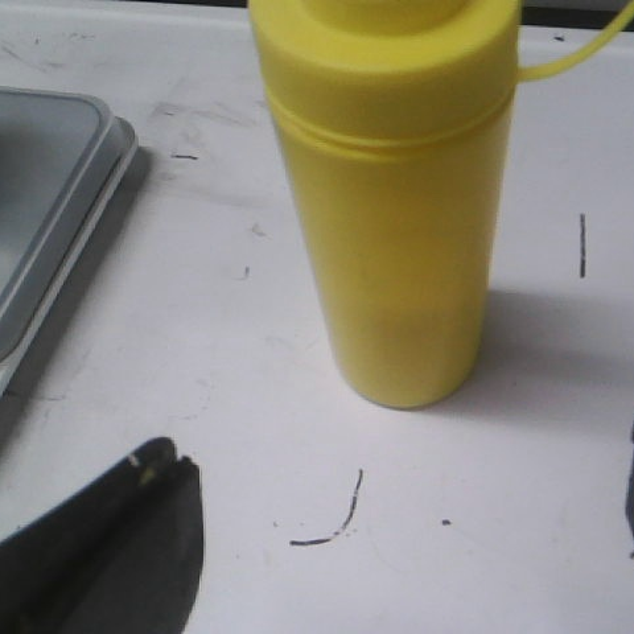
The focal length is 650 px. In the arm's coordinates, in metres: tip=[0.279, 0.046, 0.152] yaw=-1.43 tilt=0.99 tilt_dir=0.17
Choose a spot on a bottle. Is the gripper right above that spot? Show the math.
Bottle: pixel (390, 93)
Going straight down, the gripper lands at: (430, 621)
Error right in the image ≈ -0.002 m
Error up in the image ≈ 0.070 m
Image right, in the arm's axes = (cos(yaw), sin(yaw)) = (cos(-1.43), sin(-1.43)) = (0.140, -0.990)
Image up, in the arm's axes = (-sin(yaw), cos(yaw)) = (0.990, 0.140)
Move = error right × image right + error up × image up = -0.002 × (0.140, -0.990) + 0.070 × (0.990, 0.140) = (0.069, 0.012) m
Target = tip + move = (0.279, 0.046) + (0.069, 0.012) = (0.348, 0.058) m
Distance to move = √(0.069² + 0.012²) = 0.070 m
Lined up (within 0.02 m)? 0.070 ≥ 0.02, so no
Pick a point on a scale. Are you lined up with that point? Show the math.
Scale: pixel (54, 152)
Going straight down, the gripper lands at: (430, 621)
Error right in the image ≈ -0.161 m
Error up in the image ≈ 0.187 m
Image right, in the arm's axes = (cos(yaw), sin(yaw)) = (cos(-1.43), sin(-1.43)) = (0.140, -0.990)
Image up, in the arm's axes = (-sin(yaw), cos(yaw)) = (0.990, 0.140)
Move = error right × image right + error up × image up = -0.161 × (0.140, -0.990) + 0.187 × (0.990, 0.140) = (0.163, 0.186) m
Target = tip + move = (0.279, 0.046) + (0.163, 0.186) = (0.442, 0.232) m
Distance to move = √(0.163² + 0.186²) = 0.247 m
Lined up (within 0.02 m)? 0.247 ≥ 0.02, so no
